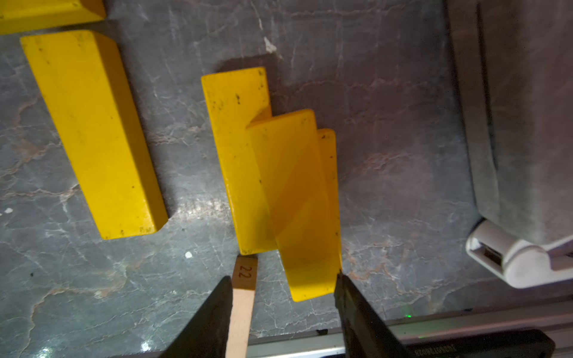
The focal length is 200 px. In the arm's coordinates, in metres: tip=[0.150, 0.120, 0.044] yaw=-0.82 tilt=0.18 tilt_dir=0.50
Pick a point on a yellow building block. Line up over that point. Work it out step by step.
Yellow building block: at (62, 12)
Spot straight below the gripper: (283, 272)
Offset right in the picture ~ -0.091 m
Offset up in the picture ~ 0.111 m
Picture right, in the arm's axes = (cos(yaw), sin(yaw)) = (cos(-0.82), sin(-0.82)) = (0.682, -0.731)
Picture up, in the arm's axes = (-sin(yaw), cos(yaw)) = (0.731, 0.682)
Move = offset right * picture right + offset up * picture up = -0.091 * (0.682, -0.731) + 0.111 * (0.731, 0.682) = (0.019, 0.142) m
Target = tip + move = (0.150, 0.120) + (0.019, 0.142) = (0.169, 0.262) m
Length of the move = sqrt(0.019**2 + 0.142**2) = 0.143 m
Lined up to begin with (within 0.02 m)? 0.143 >= 0.02, so no
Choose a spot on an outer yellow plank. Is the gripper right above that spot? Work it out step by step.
Outer yellow plank: at (74, 60)
Spot straight below the gripper: (283, 272)
Offset right in the picture ~ -0.091 m
Offset up in the picture ~ 0.094 m
Picture right, in the arm's axes = (cos(yaw), sin(yaw)) = (cos(-0.82), sin(-0.82)) = (0.682, -0.731)
Picture up, in the arm's axes = (-sin(yaw), cos(yaw)) = (0.731, 0.682)
Move = offset right * picture right + offset up * picture up = -0.091 * (0.682, -0.731) + 0.094 * (0.731, 0.682) = (0.007, 0.131) m
Target = tip + move = (0.150, 0.120) + (0.007, 0.131) = (0.157, 0.251) m
Length of the move = sqrt(0.007**2 + 0.131**2) = 0.131 m
Lined up (within 0.02 m)? 0.131 >= 0.02, so no
